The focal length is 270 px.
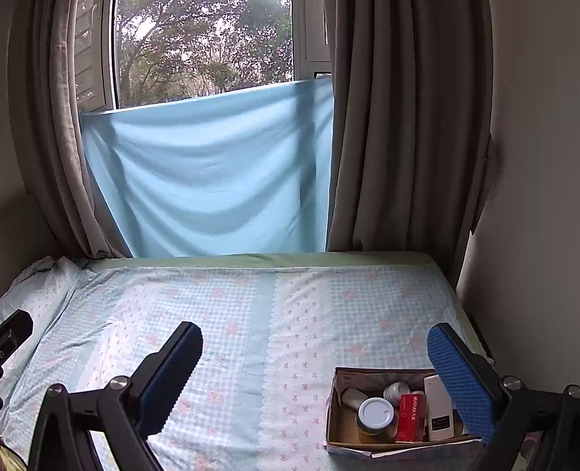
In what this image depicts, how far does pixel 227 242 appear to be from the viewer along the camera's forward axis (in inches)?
50.35

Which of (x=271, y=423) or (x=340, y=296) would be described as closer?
(x=271, y=423)

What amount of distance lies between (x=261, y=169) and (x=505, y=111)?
0.95m

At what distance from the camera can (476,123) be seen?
2.219 feet

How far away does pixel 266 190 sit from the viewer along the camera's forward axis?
1.14m

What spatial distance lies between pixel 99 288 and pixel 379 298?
1095mm

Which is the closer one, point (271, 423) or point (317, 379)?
point (271, 423)

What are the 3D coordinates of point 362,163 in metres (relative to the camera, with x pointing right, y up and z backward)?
(0.240, 0.245, -0.854)

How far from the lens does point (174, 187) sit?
1.15 m

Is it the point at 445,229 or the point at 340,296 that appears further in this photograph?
the point at 445,229

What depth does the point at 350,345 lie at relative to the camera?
650 millimetres

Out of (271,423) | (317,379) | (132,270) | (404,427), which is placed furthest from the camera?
(132,270)

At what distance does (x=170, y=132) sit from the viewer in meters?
1.02

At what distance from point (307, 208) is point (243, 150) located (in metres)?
0.37

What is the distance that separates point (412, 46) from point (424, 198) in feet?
1.82

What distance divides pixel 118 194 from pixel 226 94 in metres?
0.75

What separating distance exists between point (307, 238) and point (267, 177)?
13.62 inches

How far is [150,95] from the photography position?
0.97m

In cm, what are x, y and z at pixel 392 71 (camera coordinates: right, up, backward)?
(30.4, 51.6, -67.4)

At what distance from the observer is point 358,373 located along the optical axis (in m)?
0.50

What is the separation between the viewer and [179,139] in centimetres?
103.7

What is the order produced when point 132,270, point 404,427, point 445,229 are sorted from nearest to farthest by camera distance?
1. point 404,427
2. point 445,229
3. point 132,270

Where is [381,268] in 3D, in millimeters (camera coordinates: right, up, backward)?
(317, -114, -887)
